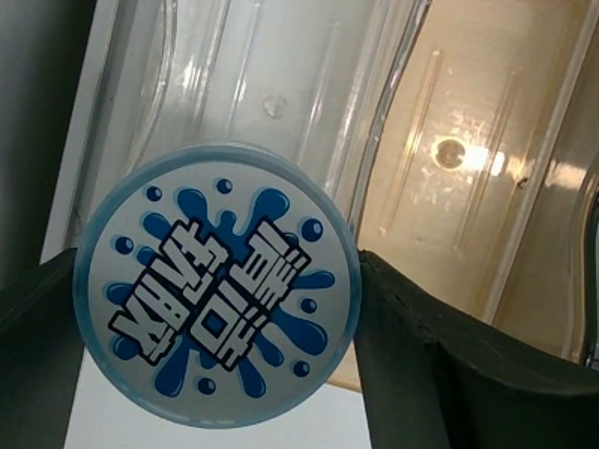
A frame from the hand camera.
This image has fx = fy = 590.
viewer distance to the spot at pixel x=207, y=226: 119 millimeters
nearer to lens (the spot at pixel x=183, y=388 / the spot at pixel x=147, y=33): the spot at pixel x=183, y=388
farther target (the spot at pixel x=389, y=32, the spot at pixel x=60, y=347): the spot at pixel x=389, y=32
